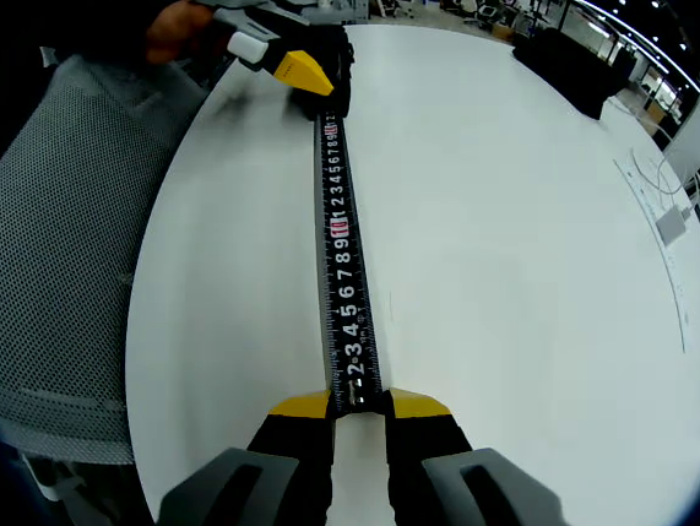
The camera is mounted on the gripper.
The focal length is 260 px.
In this image, the depth of the point at (517,130) is roughly 0.210m.
In this image, the depth of the point at (202,121) is roughly 0.239m.
In this image, the depth of the point at (390,134) is roughly 0.202m.
In this image, the depth of the point at (417,269) is roughly 0.150m.
In this image, the depth of the point at (514,103) is roughly 0.237m.
In this image, the depth of the point at (413,264) is roughly 0.151m.
The distance of the point at (216,303) from the point at (413,264) is about 0.124m.
